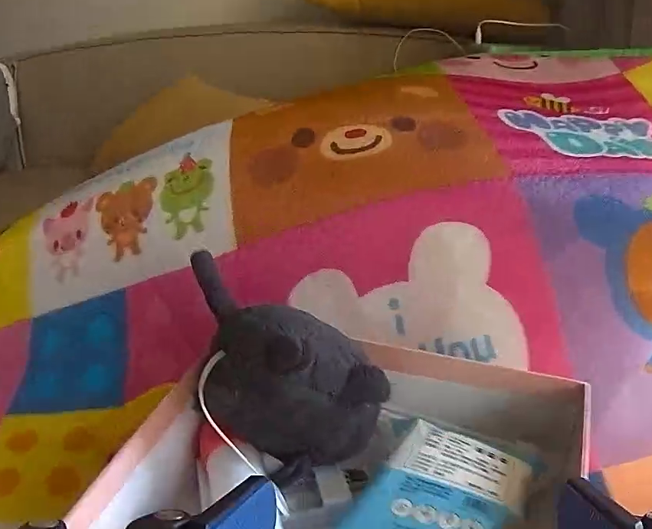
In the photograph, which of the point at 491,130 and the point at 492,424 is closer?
the point at 492,424

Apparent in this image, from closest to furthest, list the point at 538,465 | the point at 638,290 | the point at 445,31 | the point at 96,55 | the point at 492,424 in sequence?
the point at 538,465
the point at 492,424
the point at 638,290
the point at 445,31
the point at 96,55

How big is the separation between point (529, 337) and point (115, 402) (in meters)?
0.28

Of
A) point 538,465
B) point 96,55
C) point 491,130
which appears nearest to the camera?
point 538,465

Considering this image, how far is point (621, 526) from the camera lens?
0.281 feet

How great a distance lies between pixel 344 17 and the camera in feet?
3.15

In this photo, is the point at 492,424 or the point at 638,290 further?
the point at 638,290

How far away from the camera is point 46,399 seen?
0.37m

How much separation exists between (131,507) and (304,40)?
0.91m

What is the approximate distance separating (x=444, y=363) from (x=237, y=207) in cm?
19.9

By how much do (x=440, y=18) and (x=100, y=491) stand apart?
864 mm

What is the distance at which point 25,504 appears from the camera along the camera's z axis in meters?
0.28

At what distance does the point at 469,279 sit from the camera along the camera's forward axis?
340mm

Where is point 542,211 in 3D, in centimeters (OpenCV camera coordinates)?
(13.5, -3.6, 34.2)

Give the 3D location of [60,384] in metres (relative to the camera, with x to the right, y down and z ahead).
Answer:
(-0.198, 0.080, 0.382)

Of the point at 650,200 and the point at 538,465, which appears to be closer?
the point at 538,465

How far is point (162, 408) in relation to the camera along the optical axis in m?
0.26

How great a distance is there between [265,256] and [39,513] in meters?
0.22

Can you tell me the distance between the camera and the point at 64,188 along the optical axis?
109.8cm

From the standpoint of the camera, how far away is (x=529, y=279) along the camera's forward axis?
0.33m

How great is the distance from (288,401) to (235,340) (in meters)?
0.04

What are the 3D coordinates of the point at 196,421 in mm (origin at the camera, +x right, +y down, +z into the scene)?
(-68, 78, 279)

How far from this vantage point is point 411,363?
292 mm
